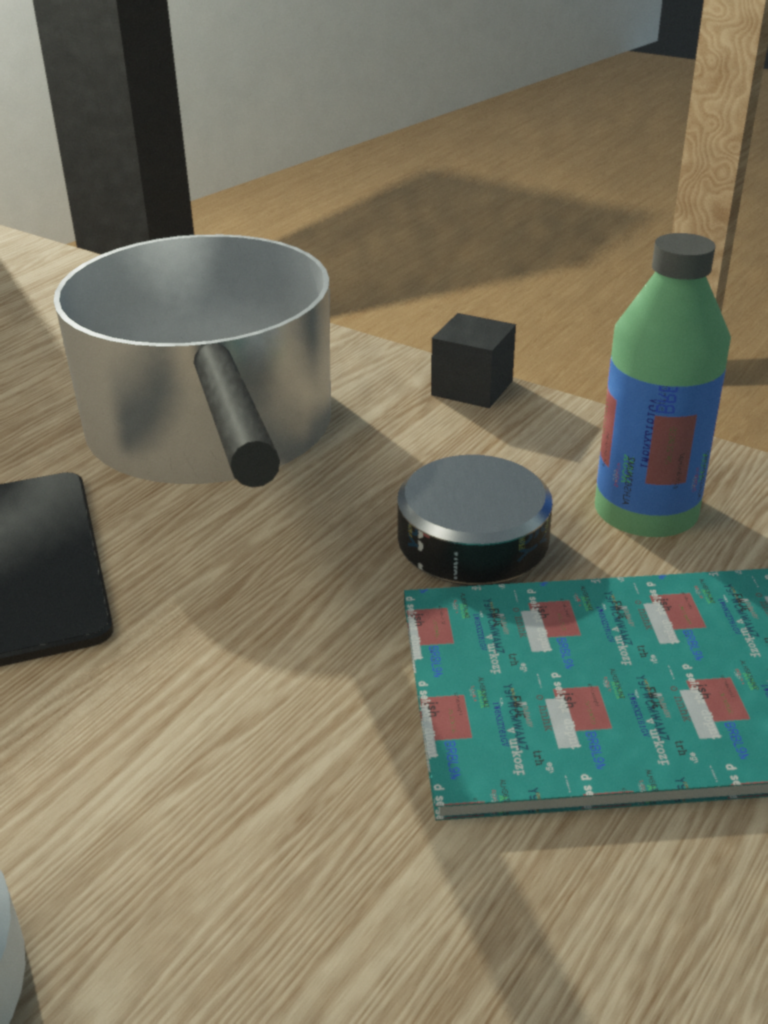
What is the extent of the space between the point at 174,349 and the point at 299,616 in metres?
0.171

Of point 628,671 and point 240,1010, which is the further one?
point 628,671

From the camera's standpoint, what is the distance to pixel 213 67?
336.0 centimetres

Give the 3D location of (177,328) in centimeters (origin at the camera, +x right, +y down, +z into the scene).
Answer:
(-14.7, -13.1, 79.8)

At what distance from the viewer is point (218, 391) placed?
0.556m

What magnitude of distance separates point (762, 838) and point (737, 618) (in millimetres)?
130

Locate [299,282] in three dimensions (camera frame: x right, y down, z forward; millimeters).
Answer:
(-57, -155, 754)

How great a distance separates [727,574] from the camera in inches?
23.25

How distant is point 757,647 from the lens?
0.543 meters

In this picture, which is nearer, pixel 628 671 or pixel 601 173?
pixel 628 671

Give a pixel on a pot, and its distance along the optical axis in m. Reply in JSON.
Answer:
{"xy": [160, 383], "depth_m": 0.645}

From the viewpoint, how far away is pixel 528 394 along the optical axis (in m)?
0.773

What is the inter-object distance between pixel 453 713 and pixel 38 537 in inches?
10.50

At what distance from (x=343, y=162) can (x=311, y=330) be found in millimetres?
3284

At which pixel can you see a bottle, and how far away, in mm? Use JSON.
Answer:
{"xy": [663, 394], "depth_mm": 583}

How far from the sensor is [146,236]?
247.4 cm

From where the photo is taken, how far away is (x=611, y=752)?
48.9 cm

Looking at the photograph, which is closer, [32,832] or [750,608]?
[32,832]

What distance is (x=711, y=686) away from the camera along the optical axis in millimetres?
522
